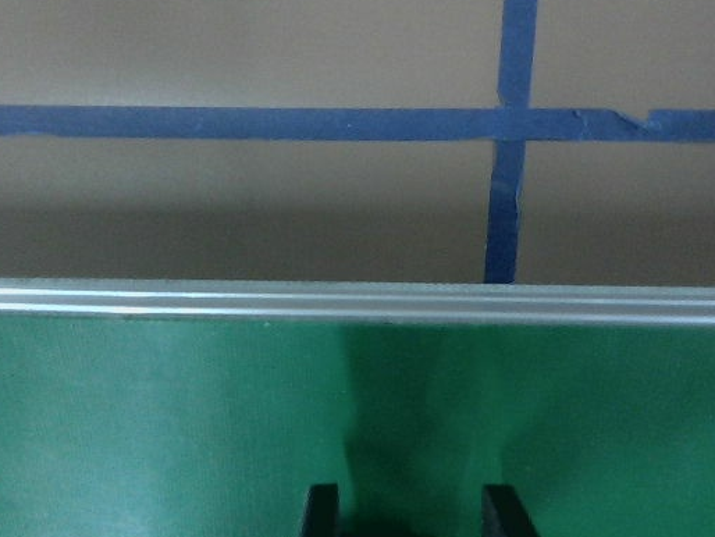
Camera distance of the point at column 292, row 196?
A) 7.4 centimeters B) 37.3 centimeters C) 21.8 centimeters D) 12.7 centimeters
C
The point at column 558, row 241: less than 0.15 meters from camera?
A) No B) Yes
A
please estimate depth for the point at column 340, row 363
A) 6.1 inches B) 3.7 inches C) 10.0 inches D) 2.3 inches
A
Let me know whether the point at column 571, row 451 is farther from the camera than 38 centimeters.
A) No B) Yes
A
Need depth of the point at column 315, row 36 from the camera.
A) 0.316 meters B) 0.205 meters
B
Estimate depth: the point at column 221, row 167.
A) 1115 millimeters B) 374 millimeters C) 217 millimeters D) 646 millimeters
C
